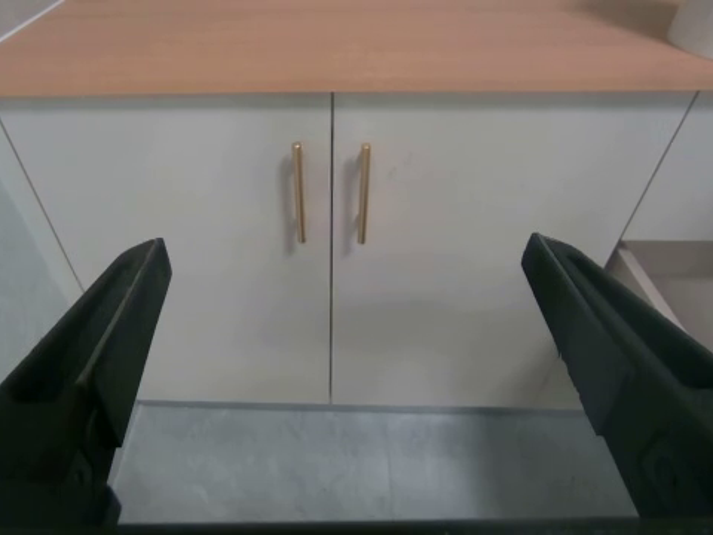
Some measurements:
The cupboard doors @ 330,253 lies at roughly 699 mm from the camera.
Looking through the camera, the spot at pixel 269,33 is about 660 mm away.
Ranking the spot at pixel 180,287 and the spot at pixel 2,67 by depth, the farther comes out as the spot at pixel 180,287.
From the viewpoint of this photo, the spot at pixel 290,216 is 650 mm away.
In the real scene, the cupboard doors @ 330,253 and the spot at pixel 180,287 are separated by 246 mm, point to point.
